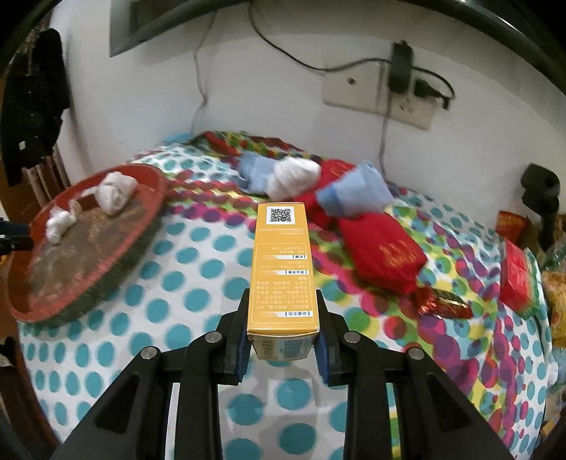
From where the picture was taken, the long yellow box seen at (281,265) is about 10 centimetres away.
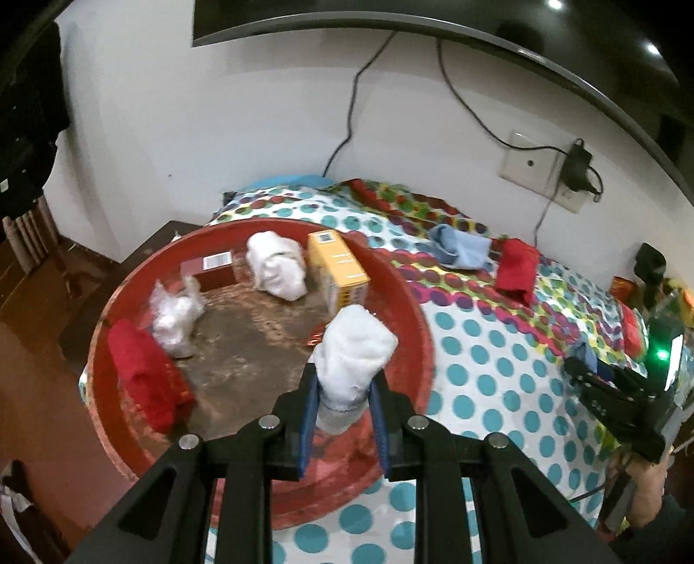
From where the picture was taken, the red tray seen at (417,321) is about 23 centimetres away.
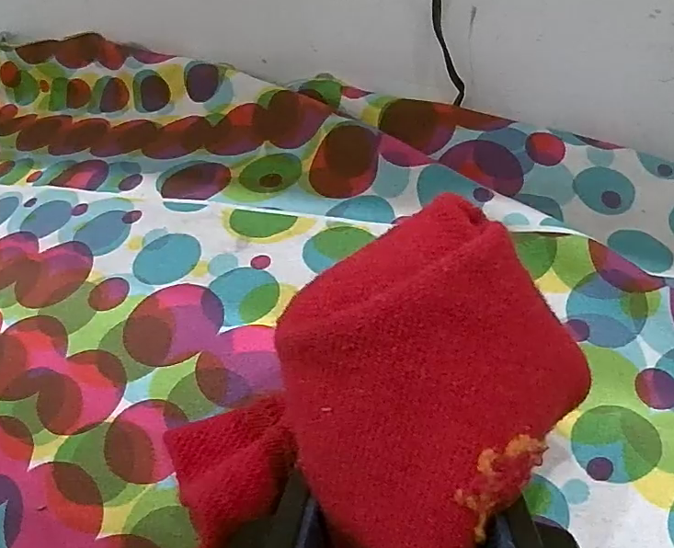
From where the picture was taken, the red cloth seen at (421,382) is about 9 centimetres away.
